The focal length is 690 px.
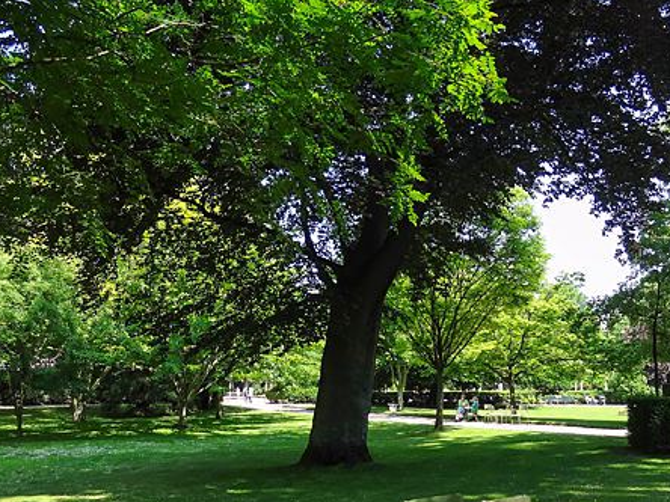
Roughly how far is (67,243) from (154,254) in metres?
2.56

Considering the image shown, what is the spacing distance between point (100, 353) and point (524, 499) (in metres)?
23.6

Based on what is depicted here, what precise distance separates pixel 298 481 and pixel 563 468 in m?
6.42

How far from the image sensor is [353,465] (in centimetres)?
1662

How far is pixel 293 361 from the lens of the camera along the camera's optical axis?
3678cm

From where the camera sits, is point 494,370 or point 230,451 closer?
point 230,451

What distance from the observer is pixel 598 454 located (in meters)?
18.7

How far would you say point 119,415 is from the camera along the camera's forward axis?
3744cm

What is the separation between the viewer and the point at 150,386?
38280mm

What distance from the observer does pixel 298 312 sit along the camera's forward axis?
1735 centimetres

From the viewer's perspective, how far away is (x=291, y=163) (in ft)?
26.2

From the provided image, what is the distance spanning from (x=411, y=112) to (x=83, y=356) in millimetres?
21188

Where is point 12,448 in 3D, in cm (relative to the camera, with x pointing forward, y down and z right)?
(2293, 655, -1066)

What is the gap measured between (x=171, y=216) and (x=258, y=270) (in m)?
2.85

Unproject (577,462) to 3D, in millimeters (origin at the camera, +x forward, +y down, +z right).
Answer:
(17286, 5404, 6194)

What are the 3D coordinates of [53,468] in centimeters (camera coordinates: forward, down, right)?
(1783, 562, -726)

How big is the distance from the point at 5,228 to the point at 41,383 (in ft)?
62.2

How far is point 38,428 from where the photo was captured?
30023 millimetres

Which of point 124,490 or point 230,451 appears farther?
point 230,451

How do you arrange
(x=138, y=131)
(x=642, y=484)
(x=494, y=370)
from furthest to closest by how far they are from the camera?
1. (x=494, y=370)
2. (x=642, y=484)
3. (x=138, y=131)

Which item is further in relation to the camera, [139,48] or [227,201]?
[227,201]

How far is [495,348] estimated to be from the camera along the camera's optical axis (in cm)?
3809

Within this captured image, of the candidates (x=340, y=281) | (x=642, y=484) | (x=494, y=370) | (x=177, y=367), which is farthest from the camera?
(x=494, y=370)
